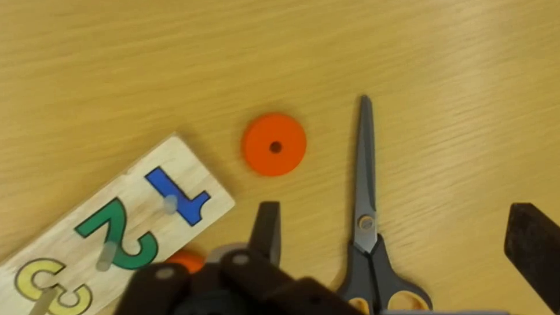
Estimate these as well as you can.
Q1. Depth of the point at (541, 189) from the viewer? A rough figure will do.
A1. around 30cm

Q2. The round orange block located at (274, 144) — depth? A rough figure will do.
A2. around 25cm

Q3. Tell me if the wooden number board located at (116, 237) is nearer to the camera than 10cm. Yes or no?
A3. no

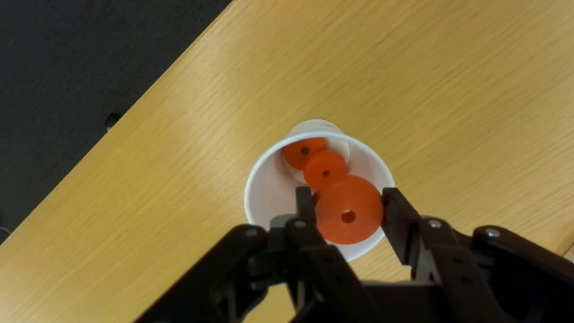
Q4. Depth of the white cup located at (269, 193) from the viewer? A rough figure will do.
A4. around 23cm

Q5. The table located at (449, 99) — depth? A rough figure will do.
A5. around 27cm

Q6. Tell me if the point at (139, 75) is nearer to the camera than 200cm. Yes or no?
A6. yes

